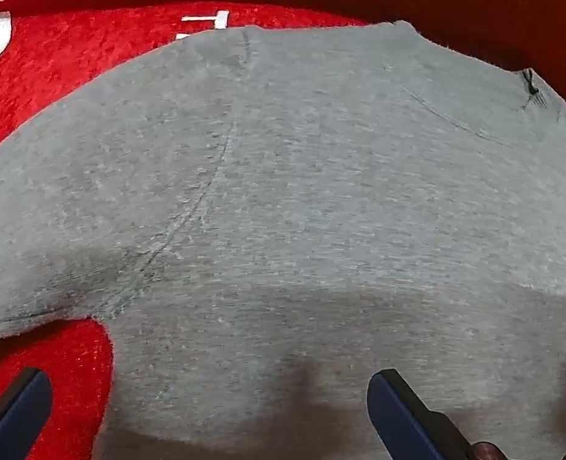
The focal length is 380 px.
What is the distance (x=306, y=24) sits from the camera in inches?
9.68

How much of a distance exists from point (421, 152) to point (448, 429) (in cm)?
15.7

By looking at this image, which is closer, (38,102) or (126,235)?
(126,235)

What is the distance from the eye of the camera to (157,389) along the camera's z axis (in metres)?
0.140

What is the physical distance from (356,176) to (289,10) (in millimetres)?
152

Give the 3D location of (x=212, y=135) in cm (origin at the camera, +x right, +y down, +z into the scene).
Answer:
(-3.4, -4.8, 18.3)

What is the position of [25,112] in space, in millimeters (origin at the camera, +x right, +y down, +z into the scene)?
(-174, -87, 210)

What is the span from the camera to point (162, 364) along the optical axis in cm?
14.3

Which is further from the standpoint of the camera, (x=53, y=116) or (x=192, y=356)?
(x=53, y=116)

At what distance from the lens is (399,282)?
0.172 m

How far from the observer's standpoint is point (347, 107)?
0.670ft

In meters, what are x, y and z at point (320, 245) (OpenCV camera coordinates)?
(0.017, 0.007, 0.171)

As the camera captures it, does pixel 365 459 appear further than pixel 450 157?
No

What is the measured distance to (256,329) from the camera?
155 mm

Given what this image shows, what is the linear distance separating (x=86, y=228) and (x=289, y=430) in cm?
12.7

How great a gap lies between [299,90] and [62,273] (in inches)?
6.10

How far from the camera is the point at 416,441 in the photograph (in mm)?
80

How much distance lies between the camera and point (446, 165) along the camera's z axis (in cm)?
20.2

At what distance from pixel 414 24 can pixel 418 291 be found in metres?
0.199

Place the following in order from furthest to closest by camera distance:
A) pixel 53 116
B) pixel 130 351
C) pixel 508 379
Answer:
pixel 53 116 → pixel 508 379 → pixel 130 351

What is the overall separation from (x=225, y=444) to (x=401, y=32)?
274 mm

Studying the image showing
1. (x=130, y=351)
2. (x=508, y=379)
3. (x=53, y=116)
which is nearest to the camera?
(x=130, y=351)

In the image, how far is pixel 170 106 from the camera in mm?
187
